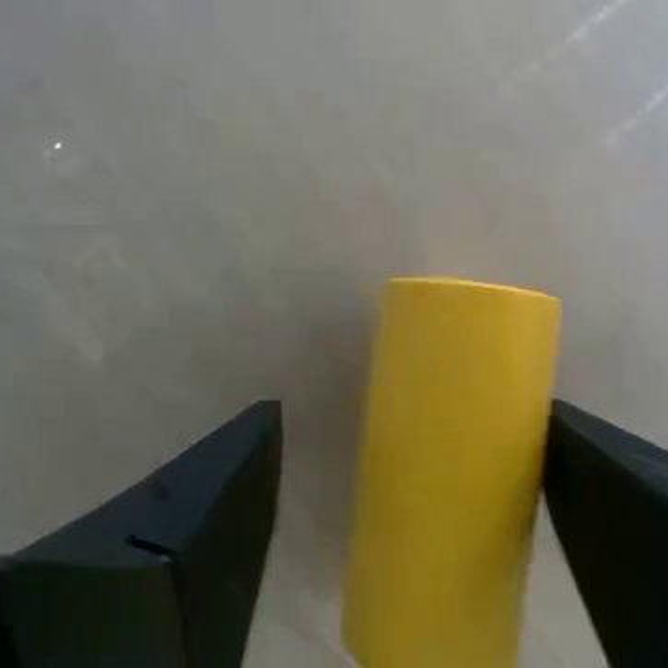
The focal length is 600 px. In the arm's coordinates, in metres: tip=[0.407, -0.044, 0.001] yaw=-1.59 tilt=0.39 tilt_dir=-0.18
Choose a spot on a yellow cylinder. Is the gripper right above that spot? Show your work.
Yellow cylinder: pixel (466, 346)
Spot straight below the gripper: (423, 429)
Offset right in the image ≈ 0.004 m
Offset up in the image ≈ 0.015 m
Image right, in the arm's axes = (cos(yaw), sin(yaw)) = (cos(-1.59), sin(-1.59)) = (-0.019, -1.000)
Image up, in the arm's axes = (-sin(yaw), cos(yaw)) = (1.000, -0.019)
Move = offset right · image right + offset up · image up = 0.004 · (-0.019, -1.000) + 0.015 · (1.000, -0.019) = (0.015, -0.004) m
Target = tip + move = (0.407, -0.044) + (0.015, -0.004) = (0.422, -0.048) m
Distance to move = √(0.015² + (-0.004)²) = 0.016 m
Lined up (within 0.02 m)? 0.016 < 0.02, so yes
